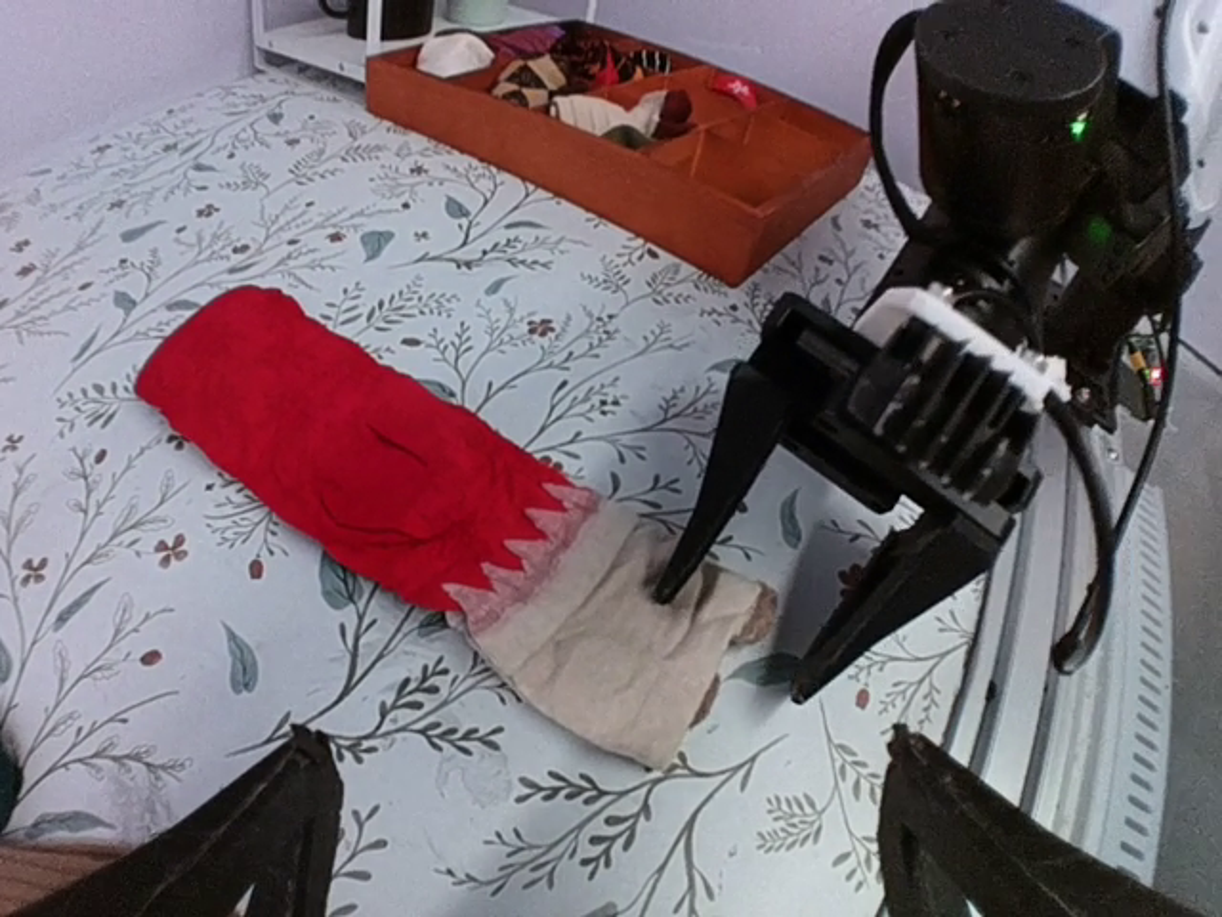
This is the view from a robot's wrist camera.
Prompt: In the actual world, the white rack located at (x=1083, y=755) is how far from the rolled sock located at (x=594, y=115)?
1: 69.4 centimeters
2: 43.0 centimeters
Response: 2

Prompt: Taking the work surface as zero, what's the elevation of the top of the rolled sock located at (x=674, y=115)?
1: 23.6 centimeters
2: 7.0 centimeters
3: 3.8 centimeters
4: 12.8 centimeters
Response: 2

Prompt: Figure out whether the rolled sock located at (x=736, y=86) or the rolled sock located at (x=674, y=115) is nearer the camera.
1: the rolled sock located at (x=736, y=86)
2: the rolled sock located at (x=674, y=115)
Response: 2

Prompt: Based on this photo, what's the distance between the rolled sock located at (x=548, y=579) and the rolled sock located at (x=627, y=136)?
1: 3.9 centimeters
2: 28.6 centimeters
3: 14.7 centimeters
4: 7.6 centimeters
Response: 2

